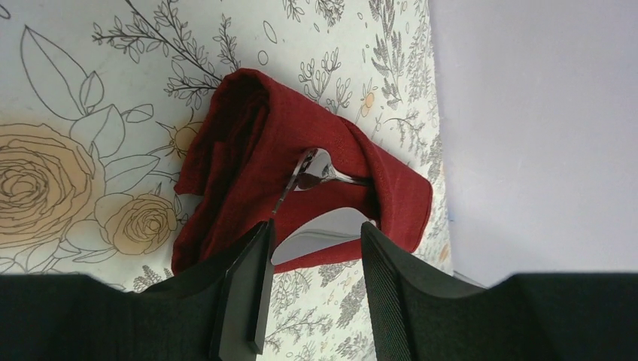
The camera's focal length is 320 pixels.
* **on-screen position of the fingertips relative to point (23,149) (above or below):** Below.
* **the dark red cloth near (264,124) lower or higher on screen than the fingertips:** Higher.
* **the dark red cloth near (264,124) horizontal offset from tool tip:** 0.02 m to the left.
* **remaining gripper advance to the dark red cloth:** 0.02 m.
